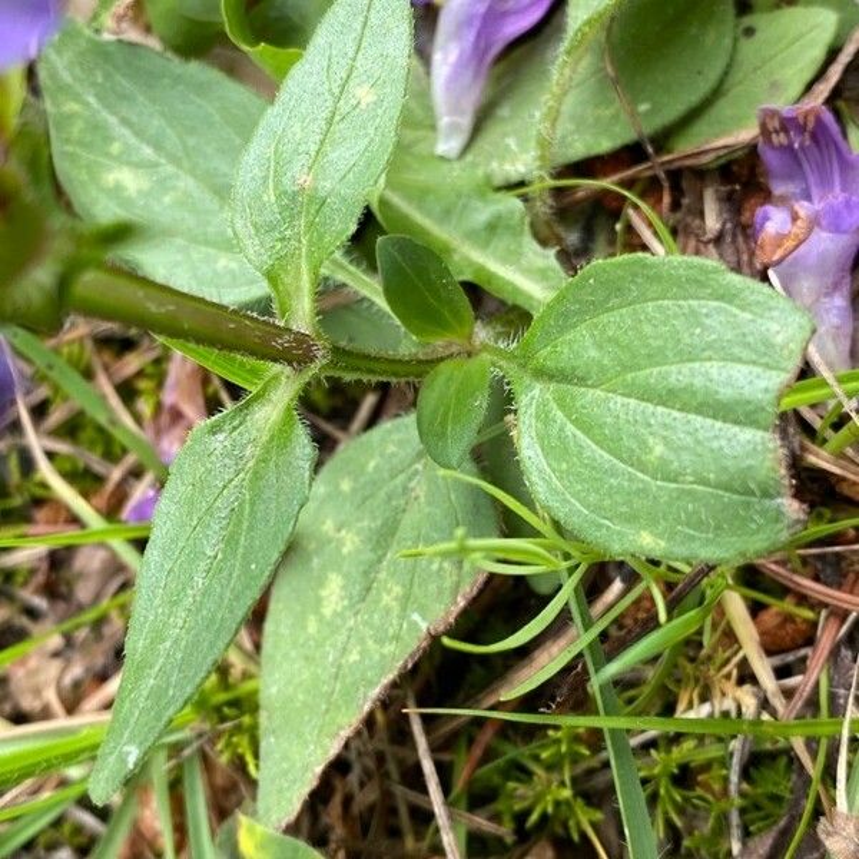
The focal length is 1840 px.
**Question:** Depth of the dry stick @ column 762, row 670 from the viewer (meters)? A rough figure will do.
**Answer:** About 0.18m.

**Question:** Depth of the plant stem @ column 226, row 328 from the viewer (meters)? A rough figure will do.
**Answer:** About 0.15m.

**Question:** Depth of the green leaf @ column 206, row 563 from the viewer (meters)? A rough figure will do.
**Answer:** About 0.16m.

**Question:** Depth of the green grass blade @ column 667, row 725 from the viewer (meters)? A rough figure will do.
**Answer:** About 0.16m.

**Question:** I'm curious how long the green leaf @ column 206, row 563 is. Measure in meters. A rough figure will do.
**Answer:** About 0.04m.

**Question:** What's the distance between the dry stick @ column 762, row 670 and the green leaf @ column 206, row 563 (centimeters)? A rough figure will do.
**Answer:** About 6cm.

